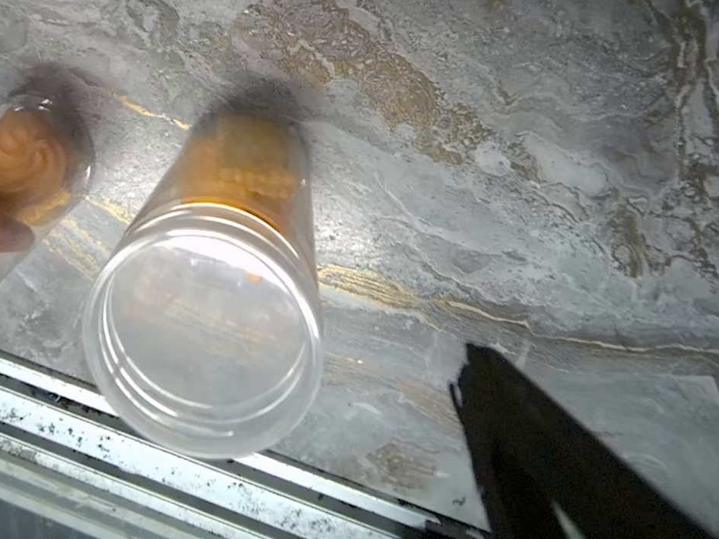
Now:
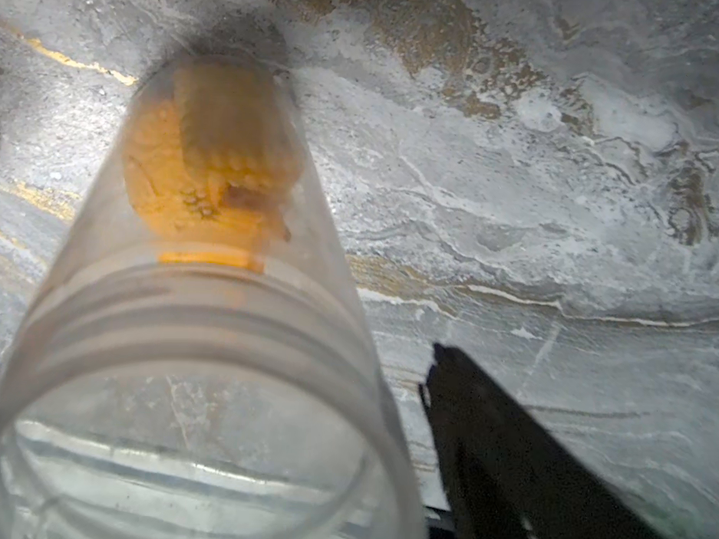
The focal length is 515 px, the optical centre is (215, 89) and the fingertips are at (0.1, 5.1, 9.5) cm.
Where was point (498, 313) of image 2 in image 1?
[475, 327]
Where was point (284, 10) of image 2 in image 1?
[295, 79]
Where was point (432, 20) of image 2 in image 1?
[404, 88]
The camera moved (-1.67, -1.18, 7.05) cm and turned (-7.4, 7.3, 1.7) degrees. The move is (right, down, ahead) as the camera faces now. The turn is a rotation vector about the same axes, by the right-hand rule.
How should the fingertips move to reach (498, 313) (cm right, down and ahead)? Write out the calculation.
In image 1: (475, 327)
Lens distortion: small
Without the rotation = (475, 327) rotated by (7.4, -7.3, -1.7) degrees = (393, 234)
Disparity in x = 393 - 498 = -105 px
Pixels from centre = 393 - 215 = 178 px
Depth = (focal length * move right - pixels from centre * move ahead) / disparity = (515 * (-1.67) - 178 * 7.05) / (-105) = (-860.05 - 1254.9) / (-105) = -2114.95 / (-105) = 20.1 cm
Right of the camera ≈ 11.1 cm
Down from the camera ≈ 8.2 cm
Offset = (right, down, depth) - fingertips = (11.1, 8.2, 20.1) - (0.1, 5.1, 9.5) = (11.0, 3.1, 10.6) cm
Between the fingers? no
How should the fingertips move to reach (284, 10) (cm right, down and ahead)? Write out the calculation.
In image 1: (295, 79)
Lens distortion: small
Without the rotation = (295, 79) rotated by (7.4, -7.3, -1.7) degrees = (228, 11)
Disparity in x = 228 - 284 = -56 px
Pixels from centre = 228 - 215 = 13 px
Depth = (focal length * move right - pixels from centre * move ahead) / disparity = (515 * (-1.67) - 13 * 7.05) / (-56) = (-860.05 - 91.65) / (-56) = -951.7 / (-56) = 17.0 cm
Right of the camera = (x - centre x) * depth / focal length = (284 - 215) * 17.0 / 515 = 2.3 cm
Down from the camera = (y - centre y) * depth / focal length = (10 - 89) * 17.0 / 515 = -2.6 cm
Offset = (right, down, depth) - fingertips = (2.3, -2.6, 17.0) - (0.1, 5.1, 9.5) = (2.2, -7.7, 7.5) cm
Between the fingers? no
